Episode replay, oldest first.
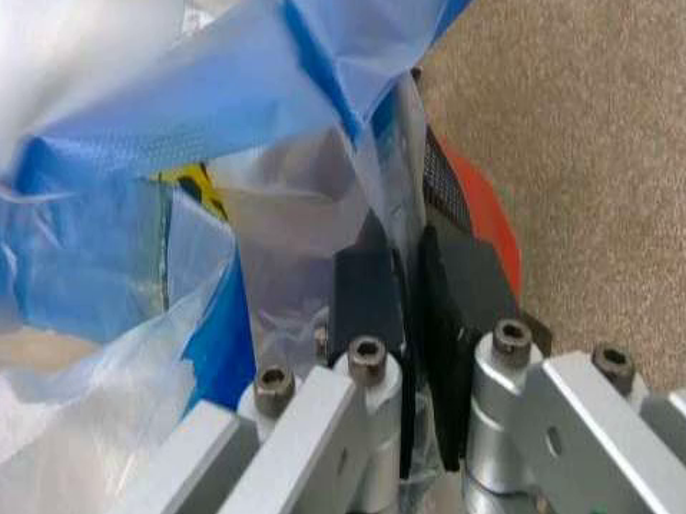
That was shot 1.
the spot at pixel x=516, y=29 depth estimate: 43.7 cm
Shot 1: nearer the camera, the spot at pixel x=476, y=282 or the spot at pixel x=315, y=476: the spot at pixel x=315, y=476
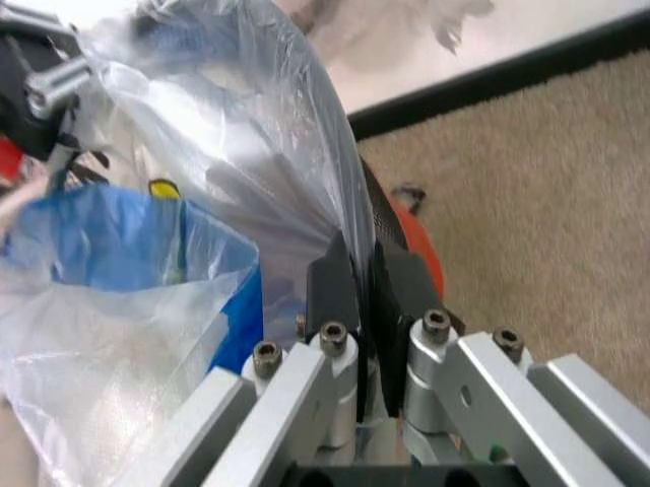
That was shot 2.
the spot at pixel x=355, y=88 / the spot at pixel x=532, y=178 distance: 28.2 cm
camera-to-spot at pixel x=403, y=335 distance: 9.1 cm
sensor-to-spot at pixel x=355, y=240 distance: 11.9 cm
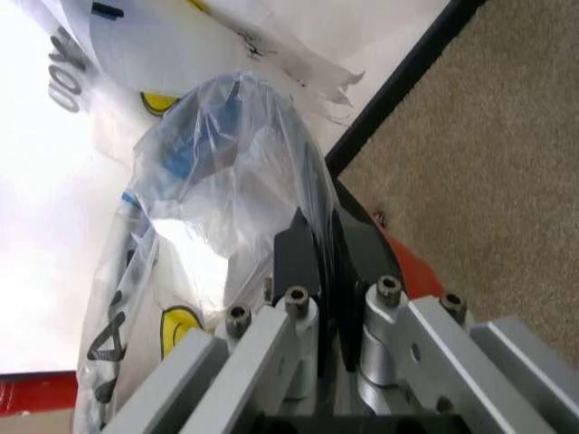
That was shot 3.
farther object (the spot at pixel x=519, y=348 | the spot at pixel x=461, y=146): the spot at pixel x=461, y=146
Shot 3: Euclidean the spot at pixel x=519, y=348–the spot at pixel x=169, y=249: 17.7 cm
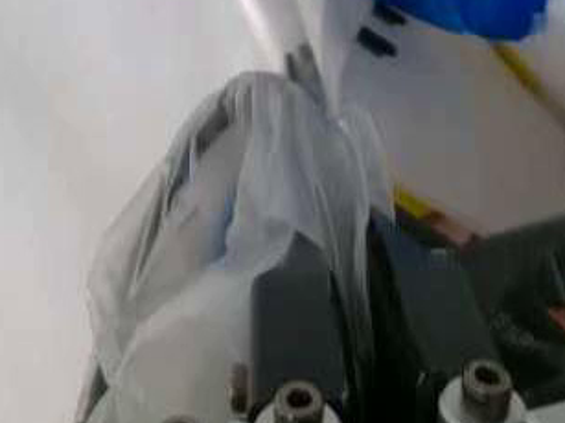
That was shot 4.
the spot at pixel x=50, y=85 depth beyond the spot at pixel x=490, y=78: 22.1 cm
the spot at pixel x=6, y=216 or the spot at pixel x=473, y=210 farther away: the spot at pixel x=6, y=216
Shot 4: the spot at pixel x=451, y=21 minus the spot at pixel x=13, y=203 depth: -34.6 cm
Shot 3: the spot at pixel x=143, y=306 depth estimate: 18.8 cm
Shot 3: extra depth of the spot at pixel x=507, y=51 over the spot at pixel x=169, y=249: 22.3 cm
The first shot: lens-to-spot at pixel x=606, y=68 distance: 39.3 cm
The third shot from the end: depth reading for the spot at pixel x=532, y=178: 45.9 cm
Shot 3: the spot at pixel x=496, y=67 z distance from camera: 41.9 cm
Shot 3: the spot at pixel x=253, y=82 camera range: 15.8 cm
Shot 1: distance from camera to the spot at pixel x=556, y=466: 7.3 cm
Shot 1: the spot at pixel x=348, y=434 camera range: 7.3 cm
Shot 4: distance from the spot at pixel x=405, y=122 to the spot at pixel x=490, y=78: 6.0 cm
